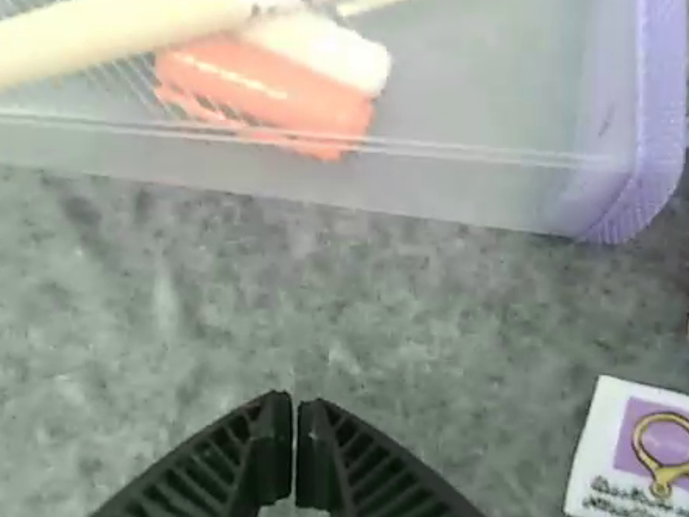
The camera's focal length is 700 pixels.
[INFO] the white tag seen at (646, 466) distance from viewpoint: 13.0cm
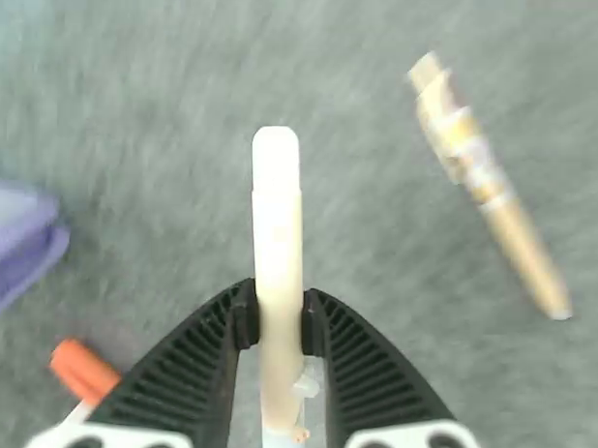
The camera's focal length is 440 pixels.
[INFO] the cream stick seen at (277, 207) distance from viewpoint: 11.7cm
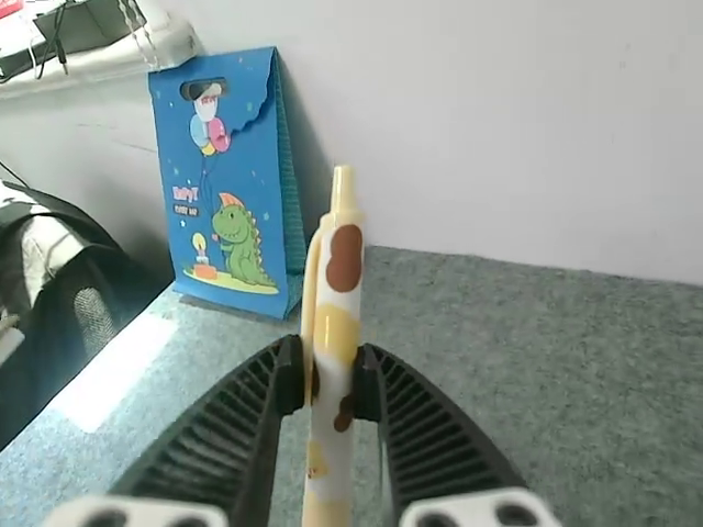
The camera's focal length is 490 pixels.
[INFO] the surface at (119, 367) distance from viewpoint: 55.6cm
